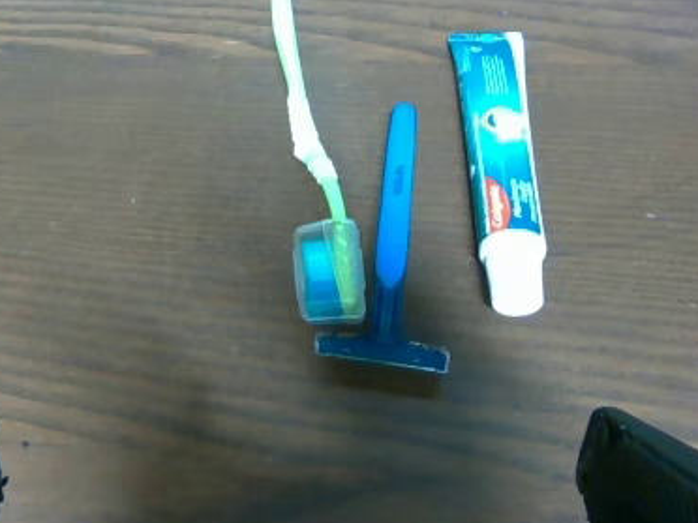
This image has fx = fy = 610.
| the toothpaste tube at pixel (486, 51) width, estimated | 0.02 meters |
| the toothbrush at pixel (306, 145) camera depth | 0.25 meters |
